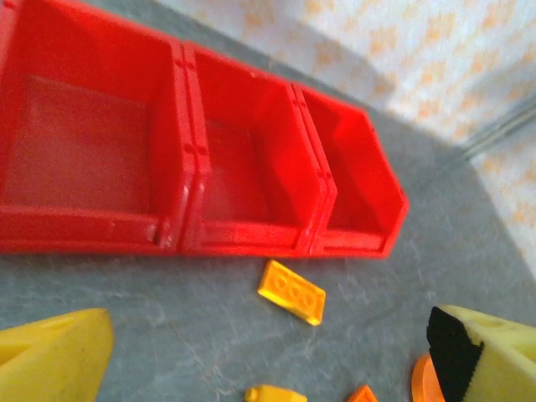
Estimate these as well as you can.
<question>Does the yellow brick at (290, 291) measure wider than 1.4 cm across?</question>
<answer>Yes.</answer>
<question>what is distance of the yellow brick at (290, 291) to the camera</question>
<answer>Approximately 29.3 cm.</answer>
